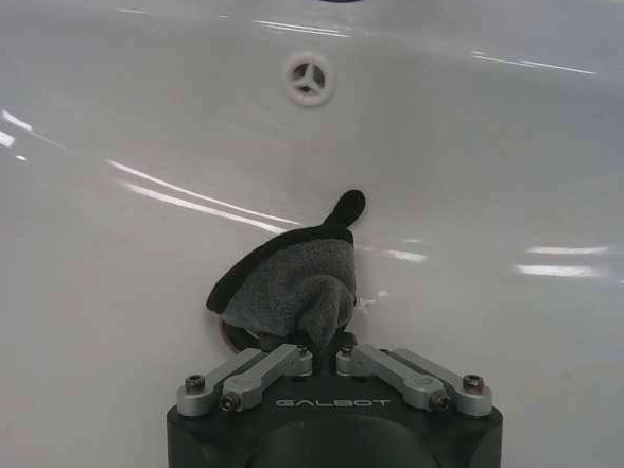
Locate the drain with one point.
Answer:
[235,330]

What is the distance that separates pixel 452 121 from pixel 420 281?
89mm

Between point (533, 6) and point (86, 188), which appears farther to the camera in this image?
point (86, 188)

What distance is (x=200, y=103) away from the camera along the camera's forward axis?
9.65 inches

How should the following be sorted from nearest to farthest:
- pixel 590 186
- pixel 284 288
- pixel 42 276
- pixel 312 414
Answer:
pixel 312 414 < pixel 284 288 < pixel 590 186 < pixel 42 276

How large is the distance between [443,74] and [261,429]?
0.601 feet

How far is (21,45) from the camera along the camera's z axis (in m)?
0.253

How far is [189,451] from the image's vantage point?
10.4 centimetres

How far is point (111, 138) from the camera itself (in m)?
0.266

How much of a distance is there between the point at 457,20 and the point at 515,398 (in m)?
0.191

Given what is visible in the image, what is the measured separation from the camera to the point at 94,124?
266 mm

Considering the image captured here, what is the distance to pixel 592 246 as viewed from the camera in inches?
8.68

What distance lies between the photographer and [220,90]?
23.8 cm

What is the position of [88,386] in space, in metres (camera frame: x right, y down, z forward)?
(-0.122, 0.083, 0.219)

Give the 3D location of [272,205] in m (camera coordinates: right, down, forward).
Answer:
(-0.025, -0.018, 0.263)

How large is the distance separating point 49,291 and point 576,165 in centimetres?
30.3

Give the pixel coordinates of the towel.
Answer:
(293, 289)

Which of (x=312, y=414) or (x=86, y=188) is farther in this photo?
(x=86, y=188)

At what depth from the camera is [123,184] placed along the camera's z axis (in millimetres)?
267
